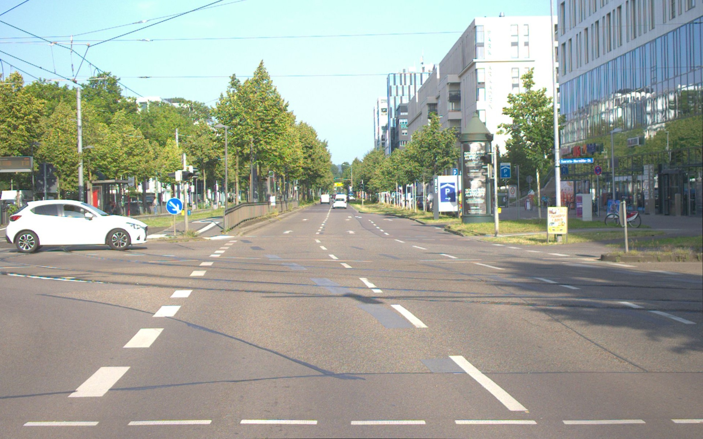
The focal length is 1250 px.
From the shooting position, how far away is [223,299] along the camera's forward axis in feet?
57.9

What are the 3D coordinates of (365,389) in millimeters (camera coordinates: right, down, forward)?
(124, 1333, 9635)

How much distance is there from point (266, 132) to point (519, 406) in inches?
2603

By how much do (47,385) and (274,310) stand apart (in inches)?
241

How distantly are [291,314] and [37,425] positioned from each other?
23.4 ft

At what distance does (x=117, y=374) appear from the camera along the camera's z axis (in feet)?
34.2

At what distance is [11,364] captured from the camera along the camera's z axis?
1104 centimetres

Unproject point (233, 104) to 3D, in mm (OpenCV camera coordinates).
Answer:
(-5939, -5670, 64598)

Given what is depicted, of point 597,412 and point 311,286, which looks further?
point 311,286

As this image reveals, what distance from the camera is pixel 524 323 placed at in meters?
14.3

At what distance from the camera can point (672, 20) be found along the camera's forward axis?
75.0m

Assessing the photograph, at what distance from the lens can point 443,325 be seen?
46.0 feet

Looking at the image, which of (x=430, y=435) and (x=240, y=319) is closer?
(x=430, y=435)

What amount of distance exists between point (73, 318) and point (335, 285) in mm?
5974

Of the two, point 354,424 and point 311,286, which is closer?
point 354,424

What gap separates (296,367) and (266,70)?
65.3 m

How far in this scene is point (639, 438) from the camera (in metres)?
7.76

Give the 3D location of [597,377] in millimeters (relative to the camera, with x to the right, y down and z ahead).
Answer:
(2022, 1317, 10216)

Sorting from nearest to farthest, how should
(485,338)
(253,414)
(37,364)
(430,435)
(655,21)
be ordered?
(430,435)
(253,414)
(37,364)
(485,338)
(655,21)

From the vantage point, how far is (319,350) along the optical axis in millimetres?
11967

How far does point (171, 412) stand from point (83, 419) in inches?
24.6

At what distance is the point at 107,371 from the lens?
10596 mm

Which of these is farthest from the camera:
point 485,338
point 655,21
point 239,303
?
point 655,21
